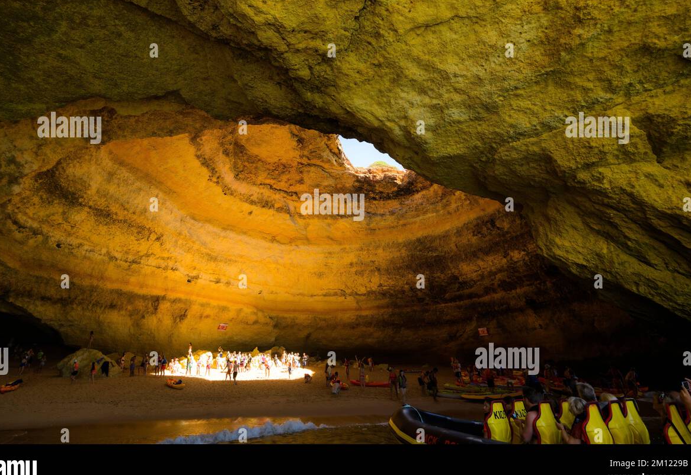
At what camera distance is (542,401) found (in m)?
4.97

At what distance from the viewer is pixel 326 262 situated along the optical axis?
2139cm

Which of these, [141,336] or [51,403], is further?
[141,336]

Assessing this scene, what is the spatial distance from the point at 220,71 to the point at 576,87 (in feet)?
21.4

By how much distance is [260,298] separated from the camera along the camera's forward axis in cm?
2081

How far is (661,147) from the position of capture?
6682 millimetres

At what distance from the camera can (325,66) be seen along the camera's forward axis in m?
6.90

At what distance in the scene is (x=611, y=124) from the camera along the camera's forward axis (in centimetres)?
654

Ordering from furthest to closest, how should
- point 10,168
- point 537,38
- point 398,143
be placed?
point 10,168 > point 398,143 > point 537,38

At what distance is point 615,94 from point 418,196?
14.3 meters

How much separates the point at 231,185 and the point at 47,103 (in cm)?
994

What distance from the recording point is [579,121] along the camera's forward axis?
6.72 metres

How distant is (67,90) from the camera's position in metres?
8.06

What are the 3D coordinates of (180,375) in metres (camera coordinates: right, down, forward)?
(-6.59, 5.51, 15.85)

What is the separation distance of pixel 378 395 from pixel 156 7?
12956 mm

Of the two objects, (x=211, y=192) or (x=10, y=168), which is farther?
(x=211, y=192)

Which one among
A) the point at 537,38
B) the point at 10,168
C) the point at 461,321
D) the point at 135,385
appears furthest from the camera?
the point at 461,321

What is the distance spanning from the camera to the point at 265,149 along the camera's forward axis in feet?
59.2

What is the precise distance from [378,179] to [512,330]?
382 inches

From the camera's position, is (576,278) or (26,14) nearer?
(26,14)

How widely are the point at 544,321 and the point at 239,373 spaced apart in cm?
1335

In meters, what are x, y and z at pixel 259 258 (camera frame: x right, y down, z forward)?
(-4.40, 1.07, 20.41)

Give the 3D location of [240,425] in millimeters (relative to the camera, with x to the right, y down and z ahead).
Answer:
(-2497, 4472, 9515)
